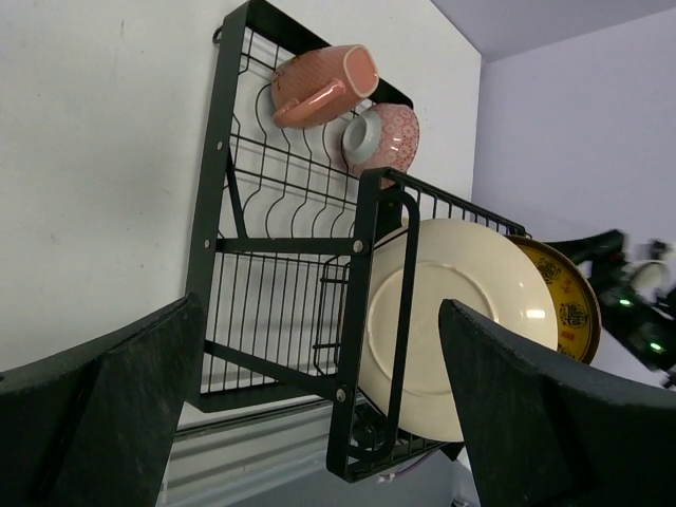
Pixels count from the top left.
Which direction, left or right, would you tug the yellow plate at (576, 303) to get it farther from the middle of the image?
right

After mirroring the image top-to-bottom, is the cream plate at (470, 264) on the left or right side?
right

